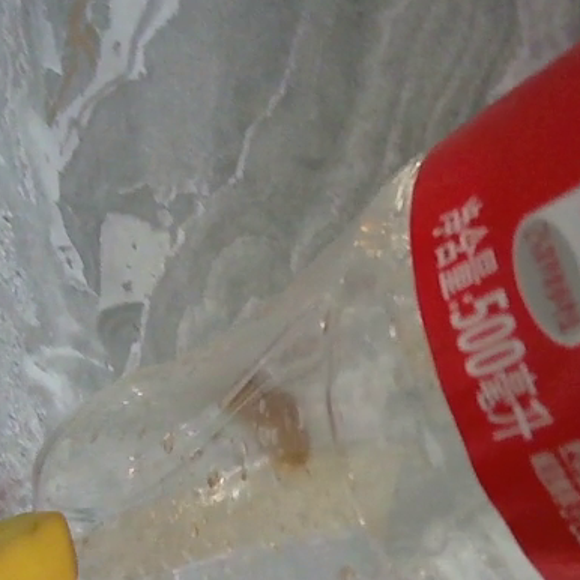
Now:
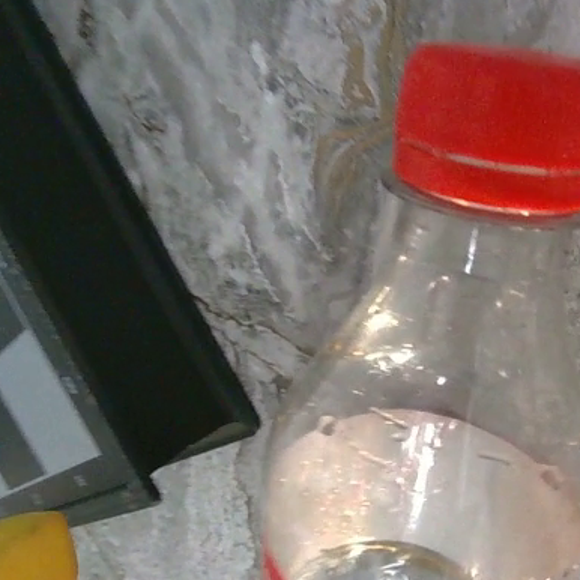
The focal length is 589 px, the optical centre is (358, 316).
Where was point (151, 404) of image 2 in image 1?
out of view
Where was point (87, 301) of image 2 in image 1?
out of view
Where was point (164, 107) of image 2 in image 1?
out of view
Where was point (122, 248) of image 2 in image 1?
out of view
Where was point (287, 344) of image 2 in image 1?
out of view
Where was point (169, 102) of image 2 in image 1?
out of view
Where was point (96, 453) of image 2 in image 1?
out of view
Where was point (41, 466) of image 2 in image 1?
out of view
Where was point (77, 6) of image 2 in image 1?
out of view
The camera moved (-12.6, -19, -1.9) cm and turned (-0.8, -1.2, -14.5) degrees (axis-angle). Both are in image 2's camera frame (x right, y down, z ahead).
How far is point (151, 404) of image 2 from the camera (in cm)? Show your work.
In image 1: out of view, so can't triangulate
Depth ≈ 16.5 cm
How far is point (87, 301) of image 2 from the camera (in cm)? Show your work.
In image 1: out of view, so can't triangulate
Depth ≈ 16.4 cm
